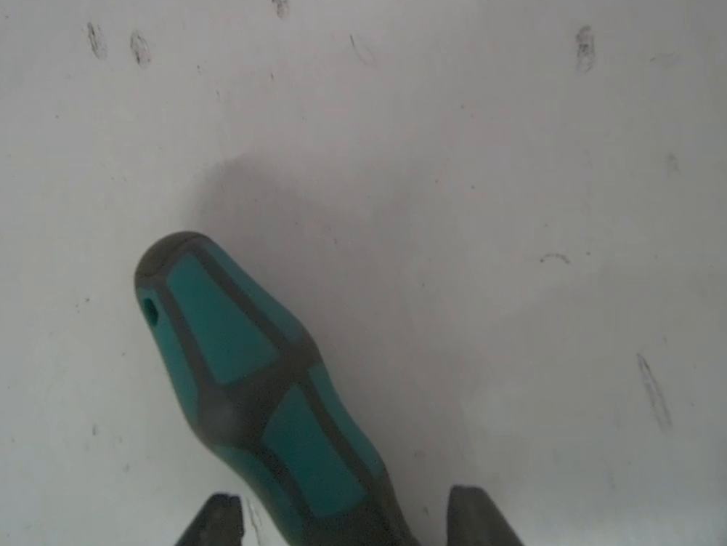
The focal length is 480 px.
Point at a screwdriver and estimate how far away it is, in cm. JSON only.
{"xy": [251, 381], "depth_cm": 9.3}
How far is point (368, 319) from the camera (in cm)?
11.9
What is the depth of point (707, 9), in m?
0.115
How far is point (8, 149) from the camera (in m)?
0.137
